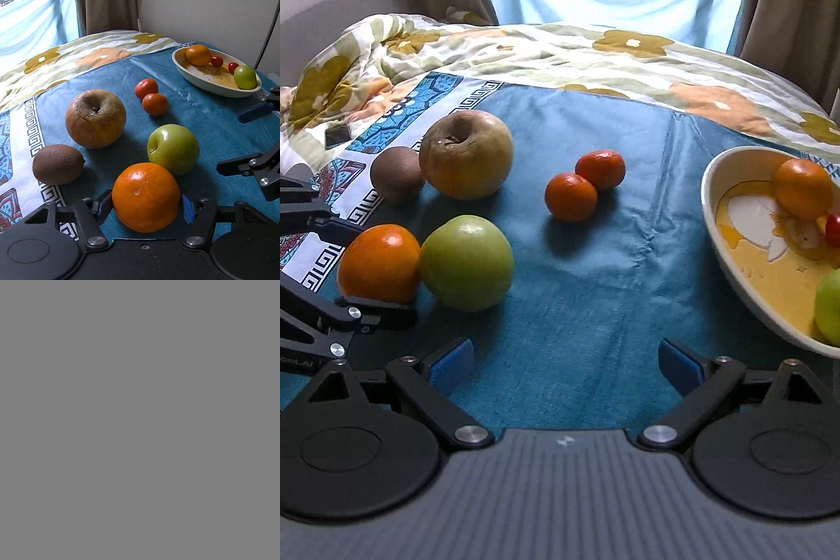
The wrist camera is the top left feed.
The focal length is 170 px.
[request] Does the big orange @ x=146, y=197 have a width larger than 0.02 meters?
[reply] Yes.
[request] Which of the big orange @ x=146, y=197 and the wrinkled brown apple @ x=95, y=118 is at the greater distance from the camera?
[reply] wrinkled brown apple
[request] Please report the distance between the lens and the green apple @ x=173, y=149. [meters] Number only.
[reply] 0.155
[request] Which is more close to camera, the blue cloth @ x=211, y=125 or the kiwi @ x=57, y=164?
[reply] kiwi
